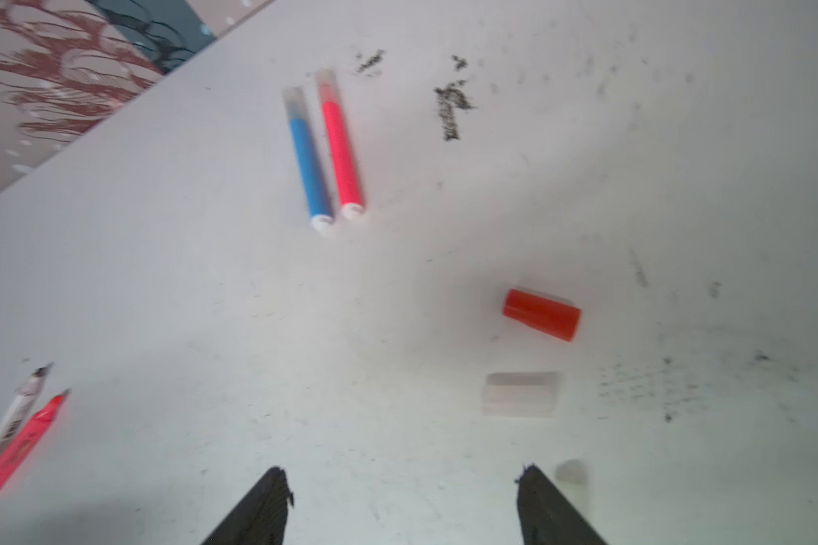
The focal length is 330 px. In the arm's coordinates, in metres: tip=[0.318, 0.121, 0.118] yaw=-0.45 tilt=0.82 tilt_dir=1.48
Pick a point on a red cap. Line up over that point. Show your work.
Red cap: pixel (545, 314)
Where the gripper would land: (466, 438)
Error right in the picture ≈ 0.048 m
Error up in the picture ≈ 0.061 m
Picture right, in the arm's axes = (cos(yaw), sin(yaw)) = (cos(-0.45), sin(-0.45)) = (0.900, -0.435)
Picture up, in the arm's axes = (-sin(yaw), cos(yaw)) = (0.435, 0.900)
Move = error right × picture right + error up × picture up = 0.048 × (0.900, -0.435) + 0.061 × (0.435, 0.900) = (0.070, 0.034) m
Goal = tip + move = (0.318, 0.121) + (0.070, 0.034) = (0.388, 0.155) m
Length of the move = √(0.070² + 0.034²) = 0.078 m
Already lined up (within 0.02 m)? 0.078 ≥ 0.02, so no
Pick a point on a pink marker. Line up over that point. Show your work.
Pink marker: pixel (343, 164)
Where the gripper would land: (466, 438)
Error right in the picture ≈ -0.078 m
Error up in the picture ≈ 0.179 m
Picture right, in the arm's axes = (cos(yaw), sin(yaw)) = (cos(-0.45), sin(-0.45)) = (0.900, -0.435)
Picture up, in the arm's axes = (-sin(yaw), cos(yaw)) = (0.435, 0.900)
Move = error right × picture right + error up × picture up = -0.078 × (0.900, -0.435) + 0.179 × (0.435, 0.900) = (0.008, 0.195) m
Goal = tip + move = (0.318, 0.121) + (0.008, 0.195) = (0.326, 0.316) m
Length of the move = √(0.008² + 0.195²) = 0.195 m
Already lined up (within 0.02 m)? 0.195 ≥ 0.02, so no
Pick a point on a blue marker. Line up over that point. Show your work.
Blue marker: pixel (321, 213)
Where the gripper would land: (466, 438)
Error right in the picture ≈ -0.096 m
Error up in the picture ≈ 0.144 m
Picture right, in the arm's axes = (cos(yaw), sin(yaw)) = (cos(-0.45), sin(-0.45)) = (0.900, -0.435)
Picture up, in the arm's axes = (-sin(yaw), cos(yaw)) = (0.435, 0.900)
Move = error right × picture right + error up × picture up = -0.096 × (0.900, -0.435) + 0.144 × (0.435, 0.900) = (-0.024, 0.171) m
Goal = tip + move = (0.318, 0.121) + (-0.024, 0.171) = (0.294, 0.292) m
Length of the move = √((-0.024)² + 0.171²) = 0.173 m
Already lined up (within 0.02 m)? 0.173 ≥ 0.02, so no
